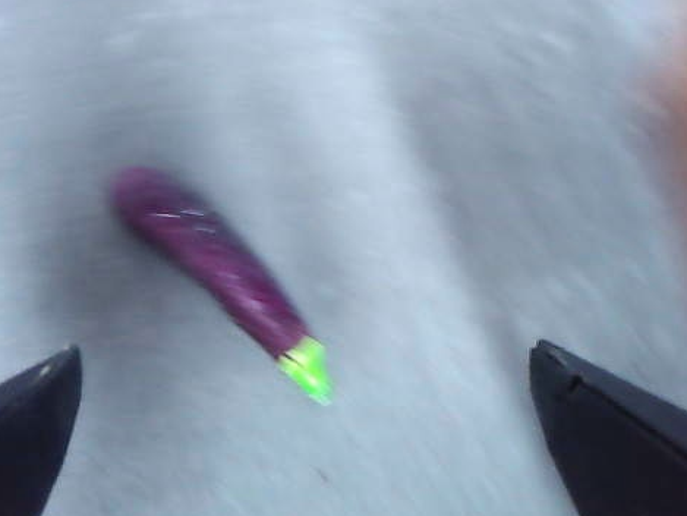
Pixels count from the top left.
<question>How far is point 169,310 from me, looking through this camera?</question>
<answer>approx. 390 mm</answer>
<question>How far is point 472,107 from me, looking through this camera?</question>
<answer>approx. 493 mm</answer>
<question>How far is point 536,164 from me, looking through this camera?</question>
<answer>approx. 484 mm</answer>
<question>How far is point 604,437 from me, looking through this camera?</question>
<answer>approx. 96 mm</answer>
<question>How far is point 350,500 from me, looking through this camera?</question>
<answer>approx. 374 mm</answer>
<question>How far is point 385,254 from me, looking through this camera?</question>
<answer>approx. 434 mm</answer>
